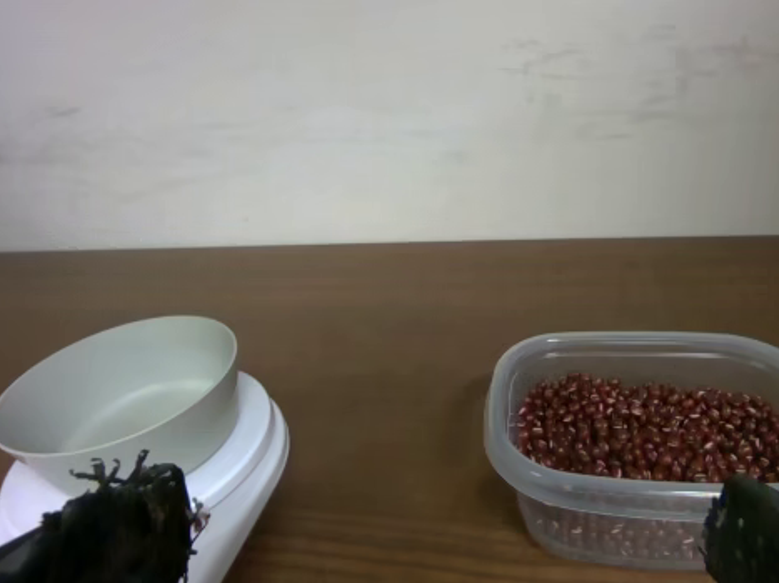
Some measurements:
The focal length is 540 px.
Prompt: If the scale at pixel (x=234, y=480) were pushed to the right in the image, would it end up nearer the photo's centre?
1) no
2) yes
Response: 2

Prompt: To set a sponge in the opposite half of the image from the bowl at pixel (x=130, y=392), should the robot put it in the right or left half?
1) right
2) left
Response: 1

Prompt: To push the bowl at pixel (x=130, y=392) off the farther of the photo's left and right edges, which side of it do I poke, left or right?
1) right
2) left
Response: 2

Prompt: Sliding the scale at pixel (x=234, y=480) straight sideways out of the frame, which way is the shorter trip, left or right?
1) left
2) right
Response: 1

